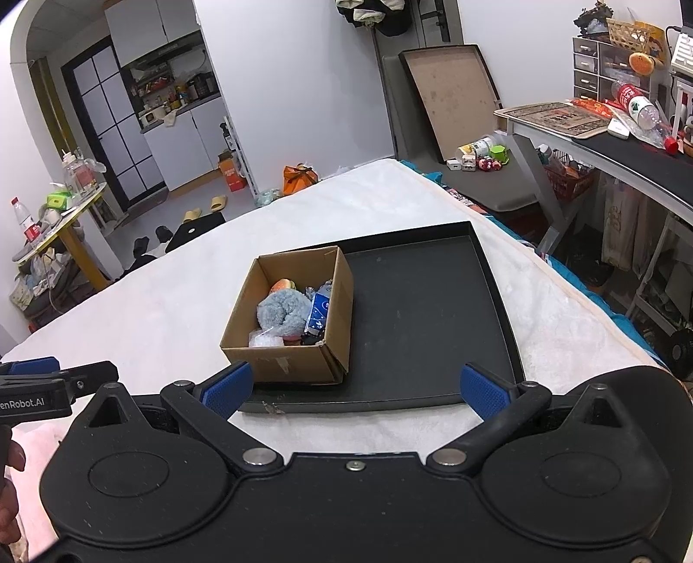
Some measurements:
Q1. Find the distance between the surface at <230, 223> and the surface at <503, 435>. In metres, please.
A1. Straight-line distance, the surface at <230, 223> to the surface at <503, 435>: 0.965 m.

Q2. Depth reading at the surface at <409, 490>, in metres?
A2. The z-distance from the camera to the surface at <409, 490> is 0.048 m.

Q3. Tell me how far it is between the surface at <145, 299> and the surface at <471, 161>. In metres, please.
A3. The vector from the surface at <145, 299> to the surface at <471, 161> has a length of 1.015 m.

